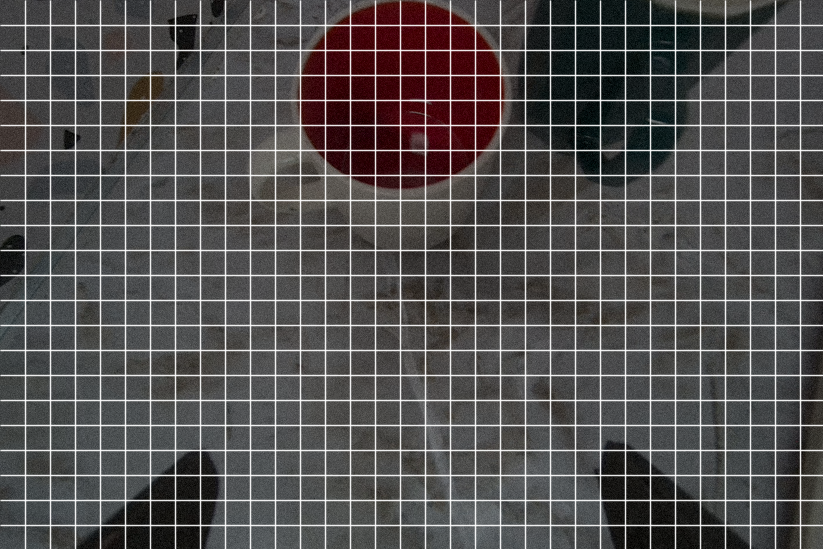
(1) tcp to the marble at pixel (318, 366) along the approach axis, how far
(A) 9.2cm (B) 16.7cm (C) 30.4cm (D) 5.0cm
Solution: (A)
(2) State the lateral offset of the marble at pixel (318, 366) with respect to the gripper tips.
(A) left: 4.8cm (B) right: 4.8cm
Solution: (A)
